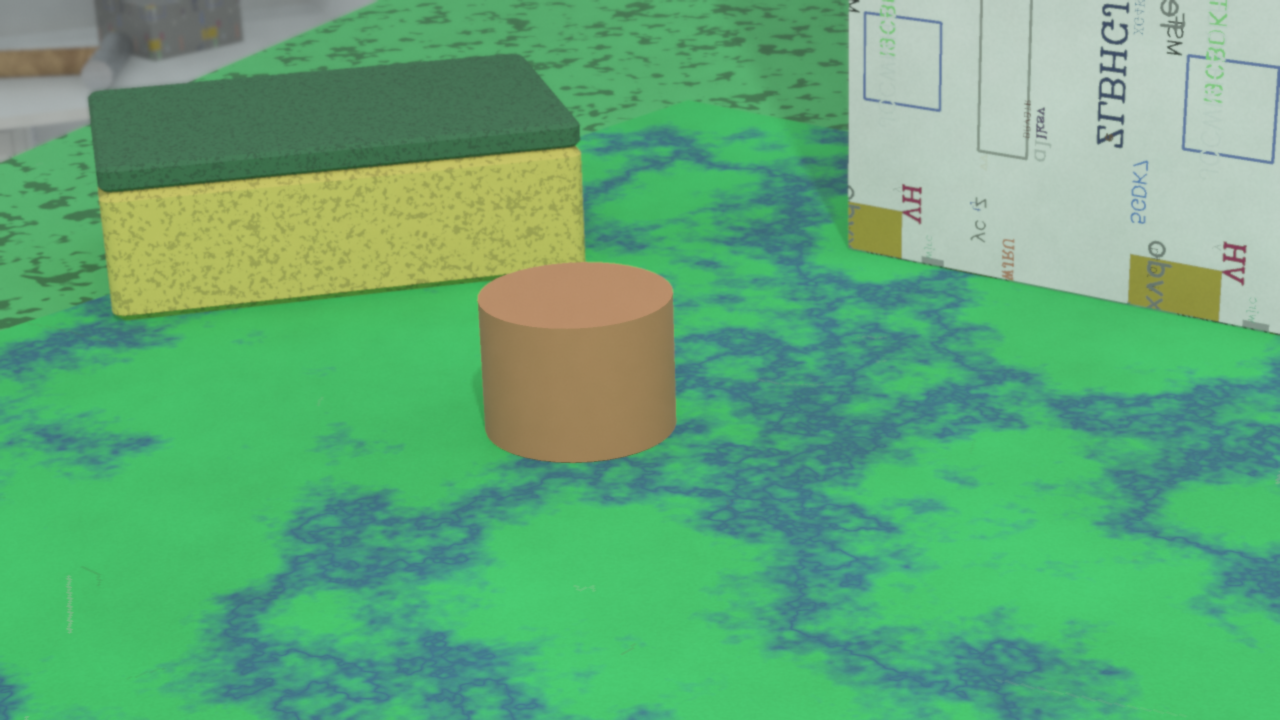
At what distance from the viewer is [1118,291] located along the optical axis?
531 mm

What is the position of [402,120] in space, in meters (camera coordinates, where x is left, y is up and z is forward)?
(0.056, 0.056, 0.556)

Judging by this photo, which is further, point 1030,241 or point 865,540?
point 1030,241

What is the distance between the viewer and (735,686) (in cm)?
37.6

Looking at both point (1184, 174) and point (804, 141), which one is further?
point (804, 141)

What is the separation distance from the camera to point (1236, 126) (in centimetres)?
50.1

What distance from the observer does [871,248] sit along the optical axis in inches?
22.36

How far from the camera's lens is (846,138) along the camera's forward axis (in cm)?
66.2

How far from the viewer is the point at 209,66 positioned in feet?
6.956

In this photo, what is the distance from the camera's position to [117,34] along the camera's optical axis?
2132mm

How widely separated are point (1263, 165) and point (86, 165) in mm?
329

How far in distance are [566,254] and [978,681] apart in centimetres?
21.2

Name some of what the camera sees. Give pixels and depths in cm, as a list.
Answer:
- sponge [333, 183]: 54.0 cm

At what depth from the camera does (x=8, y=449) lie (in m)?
0.474

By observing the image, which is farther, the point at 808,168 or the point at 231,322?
the point at 808,168

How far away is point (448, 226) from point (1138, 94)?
15.9 centimetres

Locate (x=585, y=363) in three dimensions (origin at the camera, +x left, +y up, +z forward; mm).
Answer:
(10, -1, 451)

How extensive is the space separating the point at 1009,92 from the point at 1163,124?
0.037 meters
